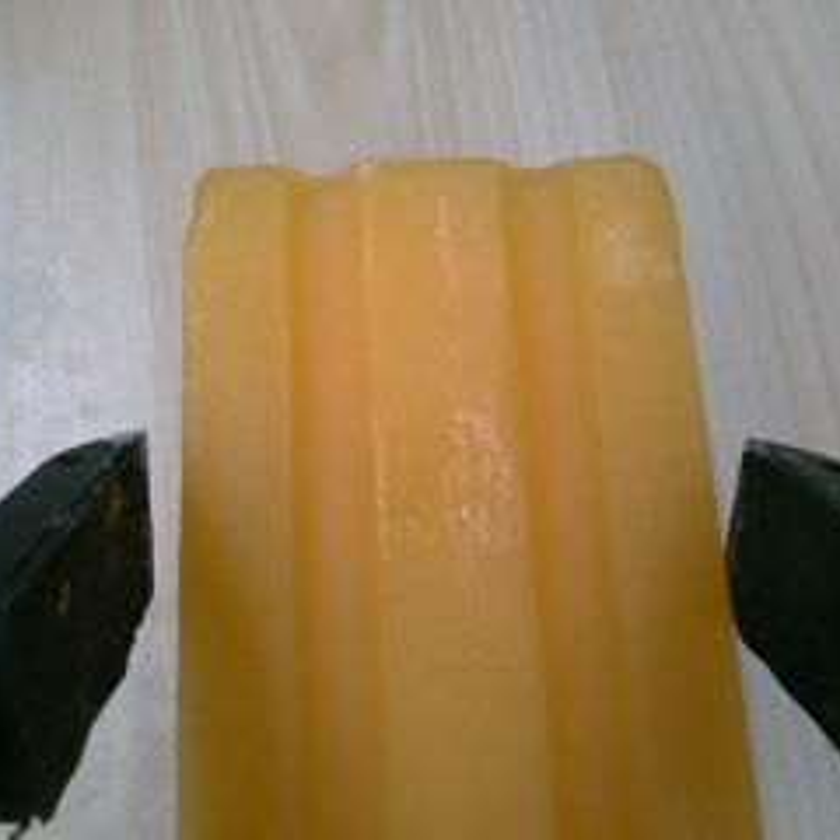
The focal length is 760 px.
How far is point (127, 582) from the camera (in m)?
0.088
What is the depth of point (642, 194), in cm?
10.8
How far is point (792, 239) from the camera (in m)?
0.201
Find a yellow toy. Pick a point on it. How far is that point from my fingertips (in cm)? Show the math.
Where the fingertips would meet: pixel (422, 463), depth ≈ 11.2 cm
Yellow toy: pixel (463, 509), depth ≈ 9.9 cm
Ahead = object depth − fingertip depth = 9.9 − 11.2 = -1.3 cm
Right of the fingertips ≈ 0.4 cm
Down from the fingertips ≈ 0.5 cm
Distance = √(ahead² + right² + down²) = √((-1.3)² + 0.4² + 0.5²) = 1.4 cm
